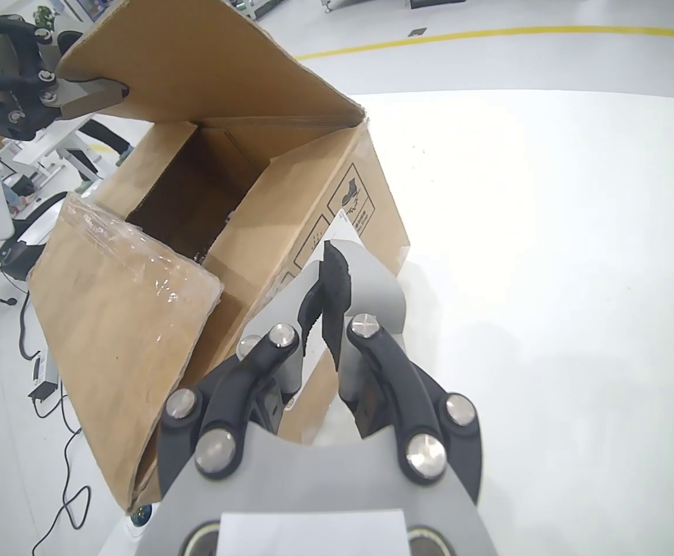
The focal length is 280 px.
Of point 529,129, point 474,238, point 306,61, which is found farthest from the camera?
point 306,61

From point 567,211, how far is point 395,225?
199mm

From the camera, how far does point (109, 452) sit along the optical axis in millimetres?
133

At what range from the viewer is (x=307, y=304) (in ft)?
0.337

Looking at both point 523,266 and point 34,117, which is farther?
point 523,266

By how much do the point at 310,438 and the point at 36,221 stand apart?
2422mm

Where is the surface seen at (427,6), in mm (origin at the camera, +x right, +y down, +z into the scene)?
(765, -2275, 2152)

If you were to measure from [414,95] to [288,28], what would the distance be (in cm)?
373.8

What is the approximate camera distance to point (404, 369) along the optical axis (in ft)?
0.252

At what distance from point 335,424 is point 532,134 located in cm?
42.7

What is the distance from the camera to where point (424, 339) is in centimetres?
27.5

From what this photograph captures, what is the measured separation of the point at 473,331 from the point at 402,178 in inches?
9.17

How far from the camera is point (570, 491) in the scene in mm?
188

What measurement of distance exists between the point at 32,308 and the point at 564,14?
13.002ft

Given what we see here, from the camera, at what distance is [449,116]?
428 millimetres

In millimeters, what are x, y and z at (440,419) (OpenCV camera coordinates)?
(25, 35, 69)

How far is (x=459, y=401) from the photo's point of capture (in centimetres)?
7.2

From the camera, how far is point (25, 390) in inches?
51.60

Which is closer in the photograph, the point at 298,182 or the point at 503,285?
the point at 298,182

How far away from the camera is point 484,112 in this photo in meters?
0.406

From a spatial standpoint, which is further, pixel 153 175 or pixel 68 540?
pixel 68 540

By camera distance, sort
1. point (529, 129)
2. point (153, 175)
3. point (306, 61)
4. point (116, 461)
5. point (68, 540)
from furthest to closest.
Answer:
point (306, 61)
point (68, 540)
point (529, 129)
point (153, 175)
point (116, 461)

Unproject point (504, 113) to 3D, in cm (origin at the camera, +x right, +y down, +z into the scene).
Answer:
(24.2, -23.7, 39.1)
